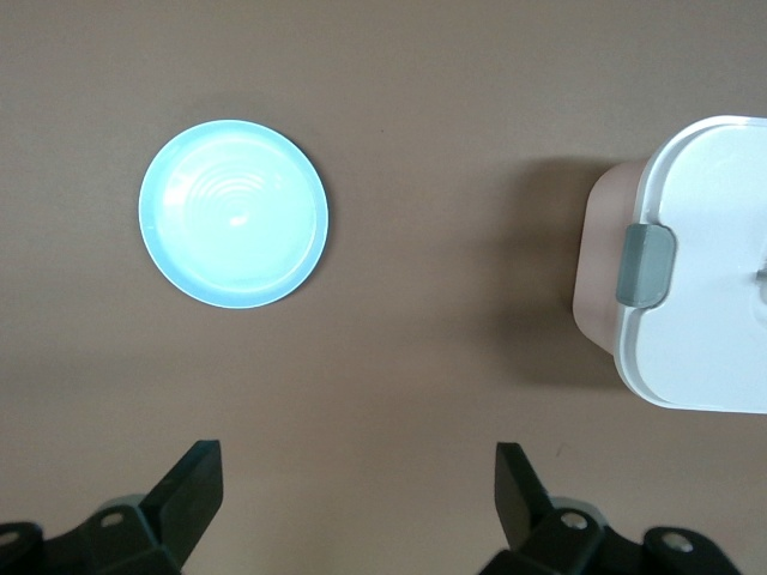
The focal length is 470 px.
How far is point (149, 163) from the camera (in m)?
0.46
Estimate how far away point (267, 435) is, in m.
0.53
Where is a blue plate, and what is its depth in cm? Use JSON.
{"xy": [233, 204], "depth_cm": 47.0}
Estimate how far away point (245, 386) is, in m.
0.51
